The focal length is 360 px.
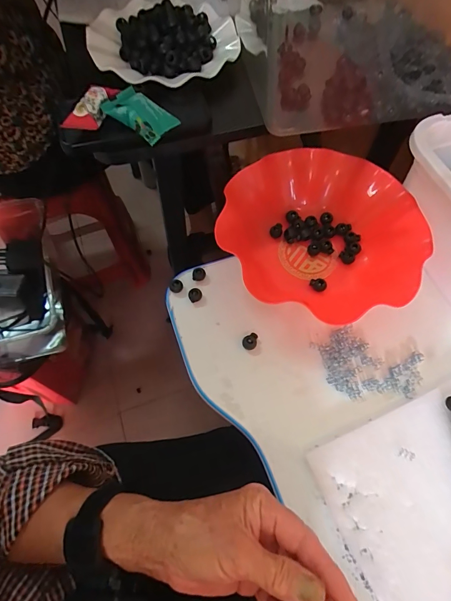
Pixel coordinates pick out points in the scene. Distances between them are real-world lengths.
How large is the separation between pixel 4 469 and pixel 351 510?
0.32 m

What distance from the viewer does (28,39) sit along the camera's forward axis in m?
0.60

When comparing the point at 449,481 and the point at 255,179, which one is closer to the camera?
the point at 449,481

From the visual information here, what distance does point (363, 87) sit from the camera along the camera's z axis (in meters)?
0.41

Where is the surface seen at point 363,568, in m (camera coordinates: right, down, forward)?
(0.116, 0.225, 0.300)

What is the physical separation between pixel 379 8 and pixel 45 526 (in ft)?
2.41

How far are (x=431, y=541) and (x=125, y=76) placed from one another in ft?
1.86

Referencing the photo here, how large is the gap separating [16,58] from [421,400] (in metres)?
0.78

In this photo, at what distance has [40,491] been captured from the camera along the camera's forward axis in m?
0.30

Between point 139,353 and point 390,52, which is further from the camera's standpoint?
point 139,353

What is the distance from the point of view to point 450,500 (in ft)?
1.04

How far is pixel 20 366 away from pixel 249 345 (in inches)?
21.69

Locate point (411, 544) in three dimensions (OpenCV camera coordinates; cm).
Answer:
(15.8, 20.8, 30.4)

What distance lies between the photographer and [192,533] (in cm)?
24.7

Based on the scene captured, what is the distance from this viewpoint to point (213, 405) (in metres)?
0.37

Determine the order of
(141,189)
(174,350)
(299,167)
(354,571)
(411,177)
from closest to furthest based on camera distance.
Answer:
(354,571)
(411,177)
(299,167)
(174,350)
(141,189)

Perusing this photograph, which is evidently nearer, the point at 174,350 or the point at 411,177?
the point at 411,177

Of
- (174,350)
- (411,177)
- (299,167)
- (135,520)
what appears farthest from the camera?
(174,350)

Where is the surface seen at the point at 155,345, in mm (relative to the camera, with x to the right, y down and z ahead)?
(-213, 136, 1083)

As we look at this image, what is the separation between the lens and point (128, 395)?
1.02 m

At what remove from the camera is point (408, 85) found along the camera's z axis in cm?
39.6

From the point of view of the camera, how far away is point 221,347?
0.39m

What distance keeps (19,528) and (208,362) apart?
0.702 ft
